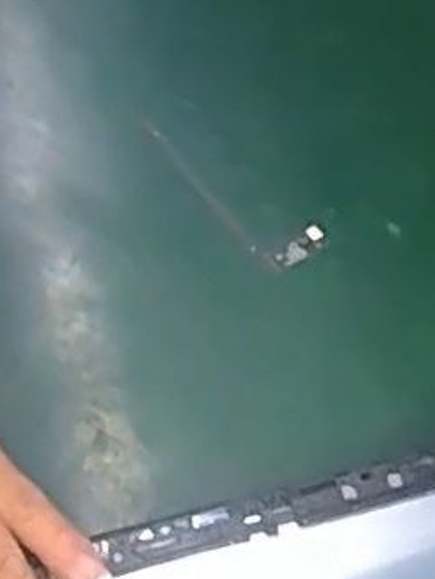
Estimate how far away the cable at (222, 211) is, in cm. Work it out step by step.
Edge pixels: (145, 128), (326, 237)
Actual size ≈ 8.7 cm
Size in pixels = √((326 − 145)² + (237 − 128)²) = 211 px
Focal length ≈ 1000 px
Depth = focal length × actual size / size in pixels = 1000 × 8.7 / 211 = 41.2 cm
